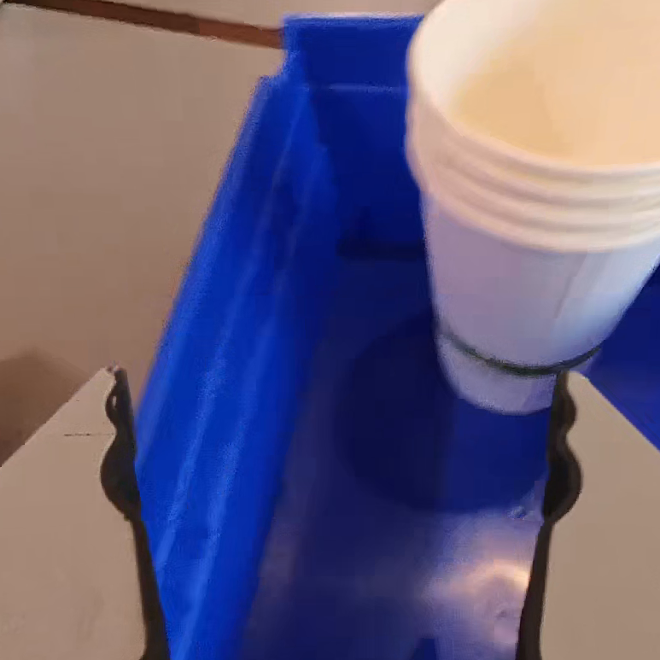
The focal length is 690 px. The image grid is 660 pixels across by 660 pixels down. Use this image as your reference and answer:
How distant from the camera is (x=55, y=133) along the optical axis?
1.365 ft

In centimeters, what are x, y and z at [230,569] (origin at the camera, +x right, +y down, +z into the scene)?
(-3.4, 8.3, 22.5)

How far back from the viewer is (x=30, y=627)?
7.2 centimetres

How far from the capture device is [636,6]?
0.682 feet

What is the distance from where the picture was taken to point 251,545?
0.242 m

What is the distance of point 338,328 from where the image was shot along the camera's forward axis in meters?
0.313

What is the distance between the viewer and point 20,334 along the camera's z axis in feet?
1.076

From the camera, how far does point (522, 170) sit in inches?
6.98

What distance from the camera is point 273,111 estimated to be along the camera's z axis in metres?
0.258

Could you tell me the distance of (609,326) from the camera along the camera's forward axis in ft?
0.786
